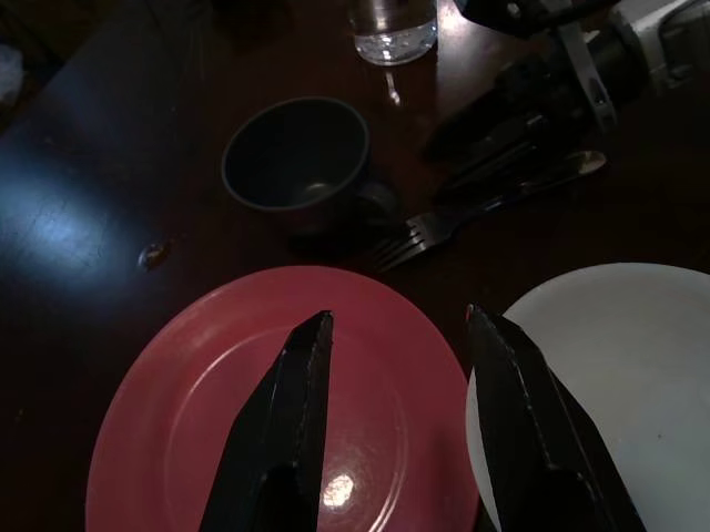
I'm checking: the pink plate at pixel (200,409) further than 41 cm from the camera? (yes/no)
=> No
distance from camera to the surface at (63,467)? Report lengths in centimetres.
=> 27.0 cm
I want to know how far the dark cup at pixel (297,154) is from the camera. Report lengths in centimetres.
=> 33.0 cm
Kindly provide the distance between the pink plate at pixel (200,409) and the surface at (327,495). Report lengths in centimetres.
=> 9.4 cm
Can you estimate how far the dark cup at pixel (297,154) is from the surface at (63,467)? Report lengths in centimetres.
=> 24.6 cm
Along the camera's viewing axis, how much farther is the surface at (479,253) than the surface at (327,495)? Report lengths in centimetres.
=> 6.4 cm
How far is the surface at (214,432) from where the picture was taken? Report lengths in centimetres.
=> 26.3 cm
